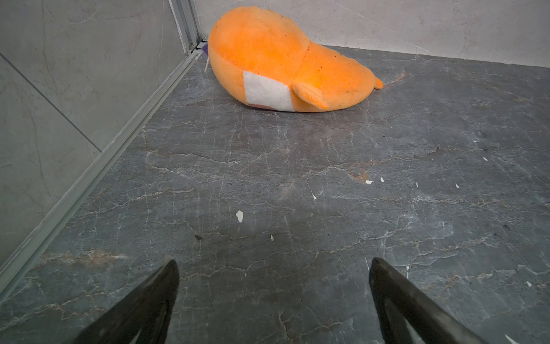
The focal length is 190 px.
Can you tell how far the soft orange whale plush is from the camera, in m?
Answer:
0.194 meters
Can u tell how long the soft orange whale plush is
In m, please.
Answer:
0.163 meters
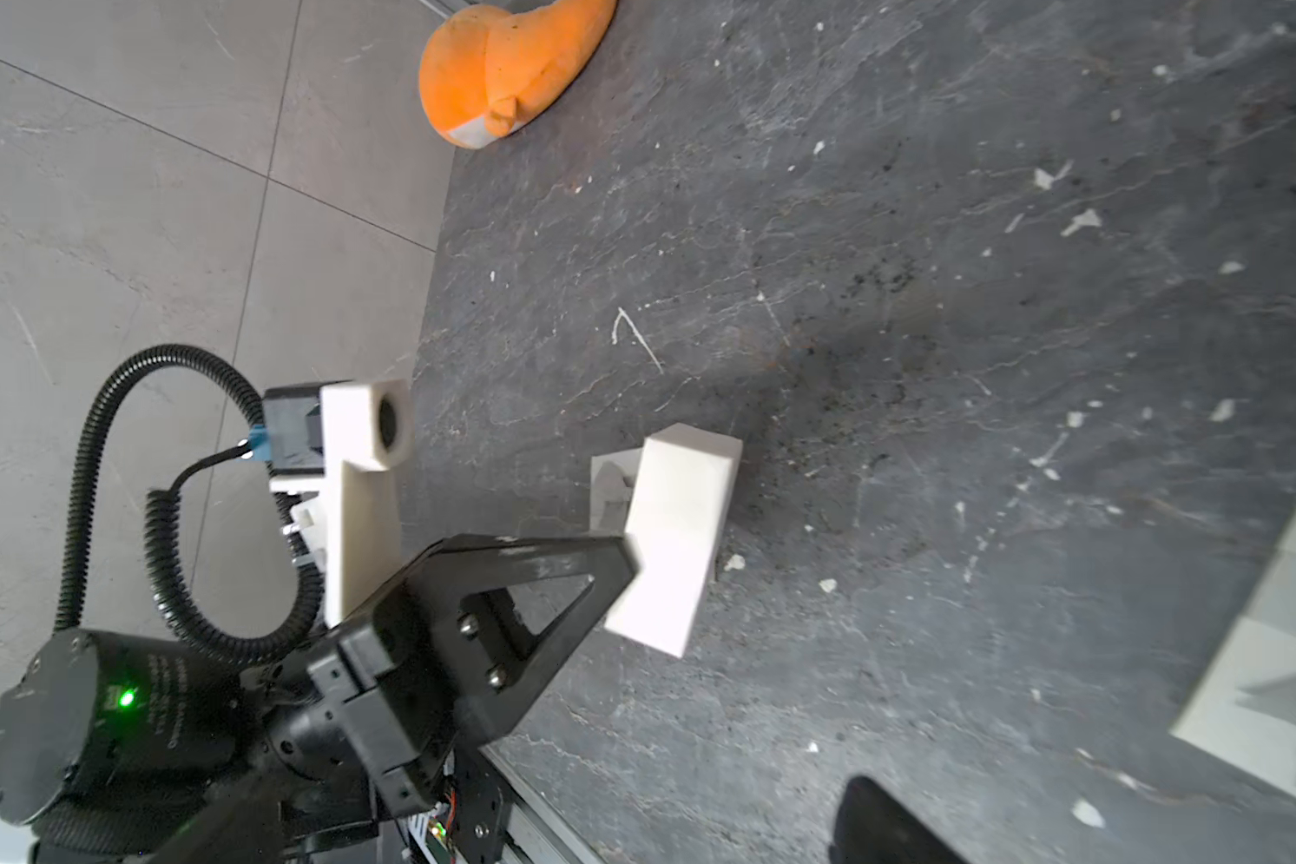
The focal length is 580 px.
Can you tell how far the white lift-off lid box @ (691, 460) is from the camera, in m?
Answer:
0.203 meters
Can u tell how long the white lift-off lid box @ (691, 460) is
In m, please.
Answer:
0.075 meters
